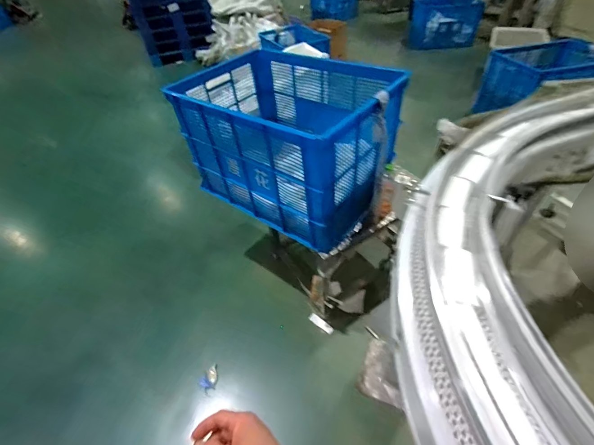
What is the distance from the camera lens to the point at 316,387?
55.63 inches

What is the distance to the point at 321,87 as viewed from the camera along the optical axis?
1.416 metres

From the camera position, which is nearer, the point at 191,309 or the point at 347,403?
the point at 347,403

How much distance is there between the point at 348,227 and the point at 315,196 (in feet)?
0.939

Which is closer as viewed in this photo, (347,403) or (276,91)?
(347,403)

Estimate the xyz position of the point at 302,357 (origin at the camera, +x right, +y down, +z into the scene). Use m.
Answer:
(0.027, 0.648, 1.477)

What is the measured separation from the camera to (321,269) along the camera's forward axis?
126.5 cm

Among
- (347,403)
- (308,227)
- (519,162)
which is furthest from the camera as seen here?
(347,403)

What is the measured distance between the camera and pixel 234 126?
1.130m

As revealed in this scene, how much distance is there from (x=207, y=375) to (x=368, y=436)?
0.727 metres

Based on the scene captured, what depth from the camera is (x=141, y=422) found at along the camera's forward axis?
131.8cm

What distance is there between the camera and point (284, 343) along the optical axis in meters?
1.505

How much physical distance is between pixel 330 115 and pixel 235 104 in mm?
492

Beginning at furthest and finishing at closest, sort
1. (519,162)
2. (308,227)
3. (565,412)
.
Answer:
(308,227), (519,162), (565,412)

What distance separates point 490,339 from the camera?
563 mm

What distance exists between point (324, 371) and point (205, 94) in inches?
54.56

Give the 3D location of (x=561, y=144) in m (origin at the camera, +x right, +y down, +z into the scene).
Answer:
(0.826, -0.244, 0.959)

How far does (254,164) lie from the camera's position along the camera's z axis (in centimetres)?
119.4

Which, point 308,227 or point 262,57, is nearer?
point 308,227

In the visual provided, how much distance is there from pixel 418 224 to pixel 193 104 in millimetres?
914

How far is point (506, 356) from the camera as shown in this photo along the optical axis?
0.527m

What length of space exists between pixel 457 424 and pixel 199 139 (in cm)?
121.9

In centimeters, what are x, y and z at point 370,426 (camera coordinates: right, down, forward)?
(29.5, 82.3, 124.0)
